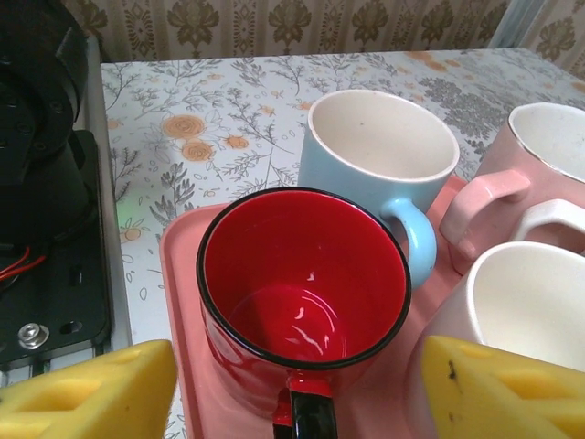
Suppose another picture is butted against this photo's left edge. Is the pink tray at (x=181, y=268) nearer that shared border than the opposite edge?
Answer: yes
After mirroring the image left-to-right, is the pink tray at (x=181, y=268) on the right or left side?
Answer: right
